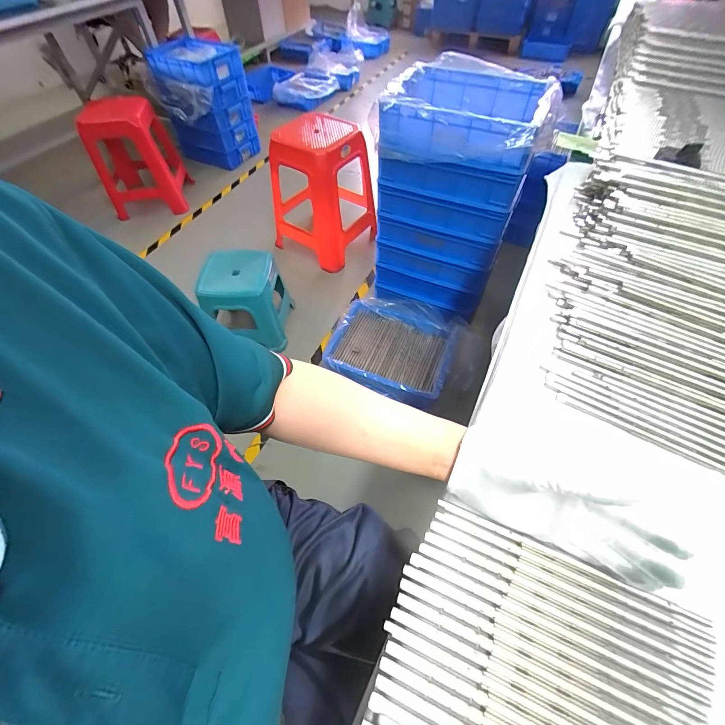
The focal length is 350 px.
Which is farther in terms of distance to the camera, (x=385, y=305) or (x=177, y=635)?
(x=385, y=305)

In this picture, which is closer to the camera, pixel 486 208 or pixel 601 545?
pixel 601 545

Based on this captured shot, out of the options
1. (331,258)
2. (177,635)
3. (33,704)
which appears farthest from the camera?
(331,258)

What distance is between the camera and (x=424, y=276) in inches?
48.74

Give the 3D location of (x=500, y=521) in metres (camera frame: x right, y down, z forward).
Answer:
(0.116, 0.134, 0.294)

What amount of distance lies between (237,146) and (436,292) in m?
1.759

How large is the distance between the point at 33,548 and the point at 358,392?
247mm

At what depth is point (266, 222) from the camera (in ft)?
7.829

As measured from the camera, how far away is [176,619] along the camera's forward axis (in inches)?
5.95

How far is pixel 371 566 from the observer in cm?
39.2

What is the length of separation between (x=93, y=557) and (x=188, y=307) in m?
0.160

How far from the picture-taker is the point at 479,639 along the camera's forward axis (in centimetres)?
25.3

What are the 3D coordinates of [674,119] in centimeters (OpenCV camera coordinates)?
(60.3, -47.0, 67.4)

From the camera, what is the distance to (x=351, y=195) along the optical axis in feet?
5.576

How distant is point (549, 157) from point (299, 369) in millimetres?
1285

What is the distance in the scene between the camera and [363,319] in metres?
1.340

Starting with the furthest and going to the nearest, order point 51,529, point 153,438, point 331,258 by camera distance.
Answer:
1. point 331,258
2. point 153,438
3. point 51,529

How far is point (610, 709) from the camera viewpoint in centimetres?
23.4

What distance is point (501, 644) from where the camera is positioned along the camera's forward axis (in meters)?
0.252

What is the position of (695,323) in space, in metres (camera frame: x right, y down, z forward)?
(0.383, -0.045, 0.402)

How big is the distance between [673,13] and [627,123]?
0.485 meters

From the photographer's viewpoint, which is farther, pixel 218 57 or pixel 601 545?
pixel 218 57

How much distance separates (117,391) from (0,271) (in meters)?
0.065
